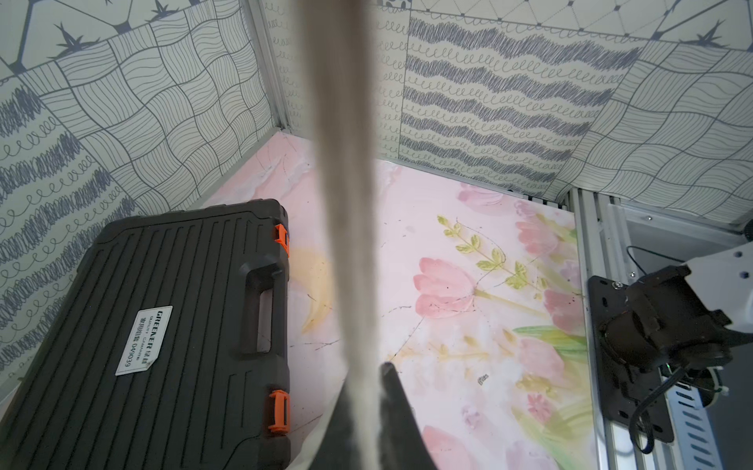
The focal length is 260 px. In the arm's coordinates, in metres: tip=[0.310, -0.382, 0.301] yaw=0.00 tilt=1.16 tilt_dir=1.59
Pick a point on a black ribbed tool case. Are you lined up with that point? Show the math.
Black ribbed tool case: pixel (194, 412)
Going straight down, the gripper lands at: (383, 436)
Gap right in the picture ≈ -0.188 m
Gap up in the picture ≈ 0.014 m
Picture right, in the arm's axes = (cos(yaw), sin(yaw)) = (cos(0.00), sin(0.00)) = (1.000, 0.000)
Picture up, in the arm's axes = (-sin(yaw), cos(yaw)) = (0.000, 1.000)
Move = gap right × picture right + gap up × picture up = -0.188 × (1.000, 0.000) + 0.014 × (0.000, 1.000) = (-0.188, 0.014) m
New position = tip + move = (0.310, -0.382) + (-0.188, 0.014) = (0.122, -0.368) m
Distance to move = √((-0.188)² + 0.014²) = 0.189 m
Lined up (within 0.02 m)? 0.189 ≥ 0.02, so no
